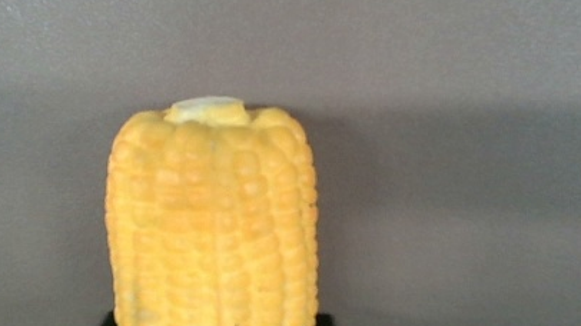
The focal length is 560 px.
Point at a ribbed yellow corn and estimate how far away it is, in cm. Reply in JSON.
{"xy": [209, 179], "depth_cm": 12.0}
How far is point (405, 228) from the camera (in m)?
0.158
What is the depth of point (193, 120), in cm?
12.9
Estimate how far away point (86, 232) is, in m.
0.164
